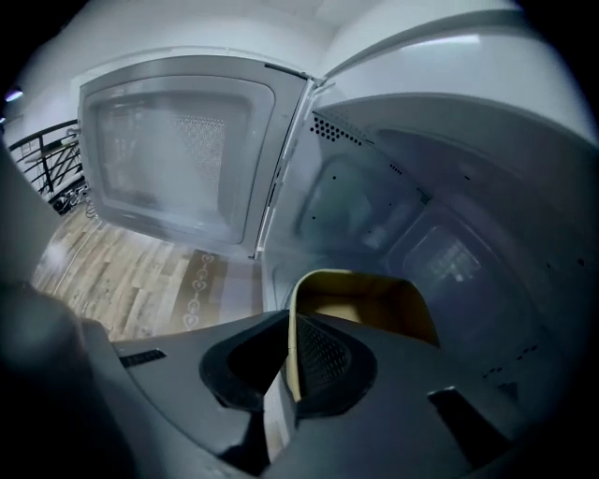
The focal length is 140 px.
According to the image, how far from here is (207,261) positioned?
0.657 ft

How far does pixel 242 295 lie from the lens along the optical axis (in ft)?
0.632

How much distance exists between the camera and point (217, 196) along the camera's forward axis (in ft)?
0.527

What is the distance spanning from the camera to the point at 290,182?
0.152 metres

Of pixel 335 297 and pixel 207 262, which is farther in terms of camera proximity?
pixel 207 262

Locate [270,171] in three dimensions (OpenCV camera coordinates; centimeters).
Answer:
(-3.1, -7.3, 14.2)

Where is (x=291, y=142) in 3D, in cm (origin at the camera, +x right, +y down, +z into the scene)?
(-0.7, -9.7, 12.5)

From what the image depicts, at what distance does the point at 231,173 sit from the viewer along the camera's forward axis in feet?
0.469

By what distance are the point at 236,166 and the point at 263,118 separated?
0.057m

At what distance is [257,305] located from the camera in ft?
0.628

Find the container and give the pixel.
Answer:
(374, 300)

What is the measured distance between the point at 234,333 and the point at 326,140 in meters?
0.177

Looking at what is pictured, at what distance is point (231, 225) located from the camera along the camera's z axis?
0.185m

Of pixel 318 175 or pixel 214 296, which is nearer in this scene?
pixel 318 175

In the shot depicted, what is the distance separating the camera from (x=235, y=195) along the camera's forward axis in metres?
0.159

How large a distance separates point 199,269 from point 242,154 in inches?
6.84

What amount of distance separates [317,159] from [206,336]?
17.4cm

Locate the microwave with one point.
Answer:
[449,188]
